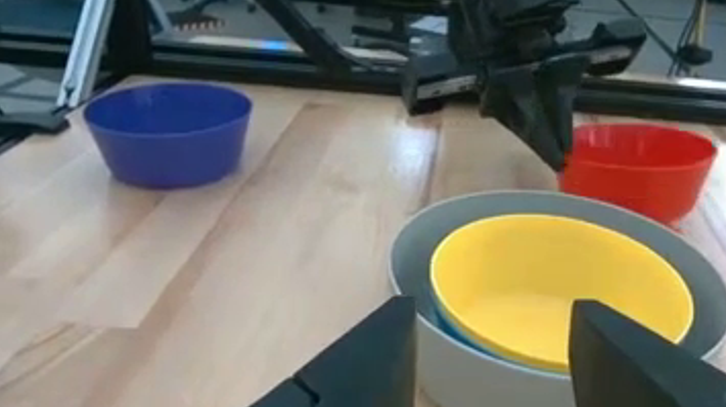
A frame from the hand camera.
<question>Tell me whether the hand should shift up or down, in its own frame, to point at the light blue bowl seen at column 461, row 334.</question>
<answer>Go down.</answer>
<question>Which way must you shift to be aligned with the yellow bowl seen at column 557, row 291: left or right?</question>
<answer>Easy: right.</answer>
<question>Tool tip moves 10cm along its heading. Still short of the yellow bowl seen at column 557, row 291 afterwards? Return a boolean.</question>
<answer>true</answer>
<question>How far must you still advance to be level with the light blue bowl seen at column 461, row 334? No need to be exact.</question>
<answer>Approximately 0.14m.</answer>
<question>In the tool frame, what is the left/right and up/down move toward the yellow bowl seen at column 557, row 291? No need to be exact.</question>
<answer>Shift 0.05m to the right and 0.11m down.</answer>
